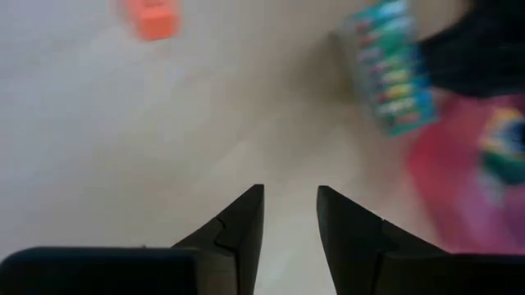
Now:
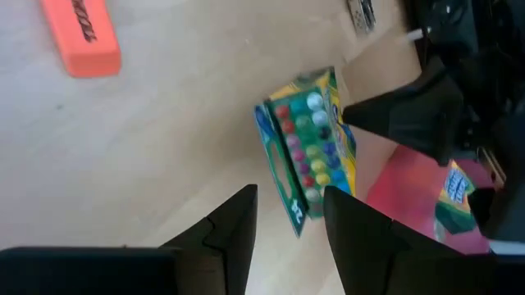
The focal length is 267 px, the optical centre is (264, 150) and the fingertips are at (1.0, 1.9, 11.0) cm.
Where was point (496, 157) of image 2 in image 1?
out of view
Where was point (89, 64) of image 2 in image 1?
[152, 26]
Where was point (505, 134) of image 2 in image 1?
out of view
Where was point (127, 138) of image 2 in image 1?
[185, 88]
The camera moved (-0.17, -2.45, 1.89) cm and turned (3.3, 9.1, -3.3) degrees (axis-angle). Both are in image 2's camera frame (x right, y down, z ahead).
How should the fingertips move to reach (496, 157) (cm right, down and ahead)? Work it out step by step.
In image 1: out of view, so can't triangulate
Depth by eye: about 14.5 cm
Right of the camera: about 12.8 cm
Down from the camera: about 0.4 cm
Offset = (right, down, depth) - fingertips = (12.8, 0.4, 14.5) - (1.0, 1.9, 11.0) = (11.8, -1.5, 3.5) cm
Between the fingers? no
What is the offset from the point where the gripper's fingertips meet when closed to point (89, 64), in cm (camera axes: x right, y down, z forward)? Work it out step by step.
In image 1: (152, 26)
Lens distortion: small
Corrected for the turn = (152, 26) rotated by (-3.3, -9.1, 3.3) degrees = (110, 27)
Shift in y = 27 - 64 = -37 px
Pixels from centre = 27 - 150 = -123 px
Depth = (focal length * move down - pixels from centre * move ahead) / shift = (267 * (-2.45) - (-123) * 1.89) / (-37) = (-654.15 - (-232.47)) / (-37) = -421.68 / (-37) = 11.4 cm
Right of the camera = (x - centre x) * depth / focal length = (89 - 264) * 11.4 / 267 = -7.5 cm
Down from the camera = (y - centre y) * depth / focal length = (64 - 150) * 11.4 / 267 = -3.7 cm
Offset = (right, down, depth) - fingertips = (-7.5, -3.7, 11.4) - (1.0, 1.9, 11.0) = (-8.5, -5.6, 0.4) cm
Between the fingers? no
